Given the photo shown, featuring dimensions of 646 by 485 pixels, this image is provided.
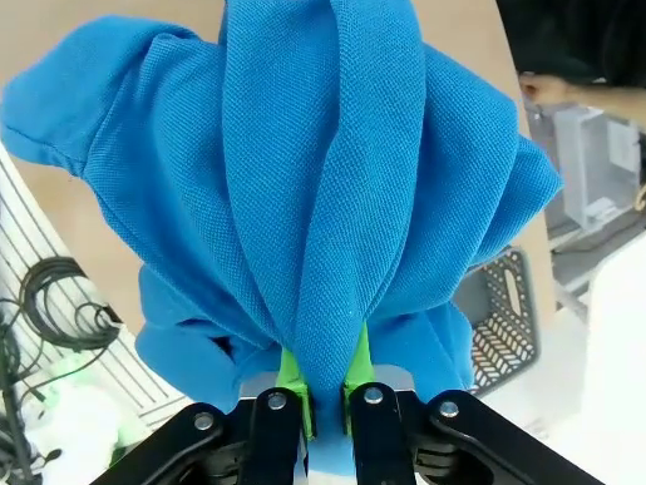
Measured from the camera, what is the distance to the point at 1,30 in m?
0.359

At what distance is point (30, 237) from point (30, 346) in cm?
21.0

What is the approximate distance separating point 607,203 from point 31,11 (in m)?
2.218

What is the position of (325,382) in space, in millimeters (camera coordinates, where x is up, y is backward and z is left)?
(-36, -114, -1)

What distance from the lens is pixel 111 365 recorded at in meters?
0.723

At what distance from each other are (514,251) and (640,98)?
0.318m

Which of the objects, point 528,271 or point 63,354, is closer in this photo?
point 528,271

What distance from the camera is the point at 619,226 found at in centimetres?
197.7

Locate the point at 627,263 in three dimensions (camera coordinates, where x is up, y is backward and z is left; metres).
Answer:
(-0.042, -0.759, -0.601)

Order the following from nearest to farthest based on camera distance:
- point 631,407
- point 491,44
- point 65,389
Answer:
point 491,44, point 65,389, point 631,407

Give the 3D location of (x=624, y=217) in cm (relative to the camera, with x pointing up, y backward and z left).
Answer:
(13.0, -195.9, -152.6)

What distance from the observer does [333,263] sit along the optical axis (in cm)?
11.2

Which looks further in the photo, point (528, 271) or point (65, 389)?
point (65, 389)

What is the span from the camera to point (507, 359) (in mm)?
611

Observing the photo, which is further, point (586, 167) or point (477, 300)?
point (586, 167)

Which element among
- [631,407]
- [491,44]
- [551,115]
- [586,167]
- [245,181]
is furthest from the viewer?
[586,167]

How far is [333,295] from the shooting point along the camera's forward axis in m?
0.112

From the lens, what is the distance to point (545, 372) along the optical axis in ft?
5.735

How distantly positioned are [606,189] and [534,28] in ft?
5.209

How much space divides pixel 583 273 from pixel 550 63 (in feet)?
5.811

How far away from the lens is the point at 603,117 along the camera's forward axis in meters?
1.629

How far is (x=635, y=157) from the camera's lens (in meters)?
1.662

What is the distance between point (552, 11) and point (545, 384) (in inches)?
63.70
